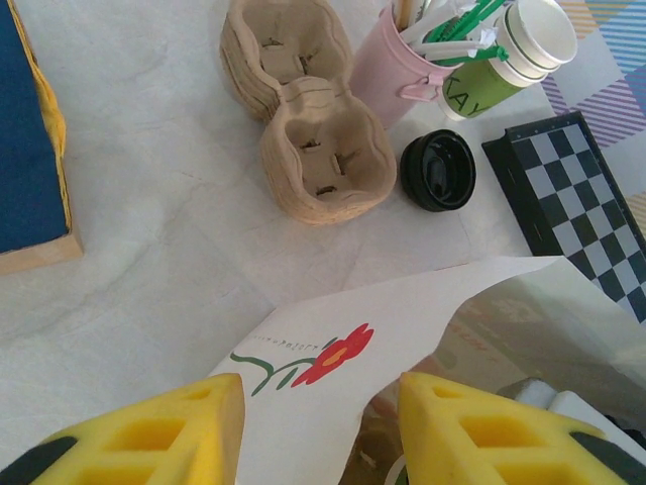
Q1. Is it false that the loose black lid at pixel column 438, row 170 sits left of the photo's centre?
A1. yes

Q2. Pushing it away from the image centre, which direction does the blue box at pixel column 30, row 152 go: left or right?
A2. left

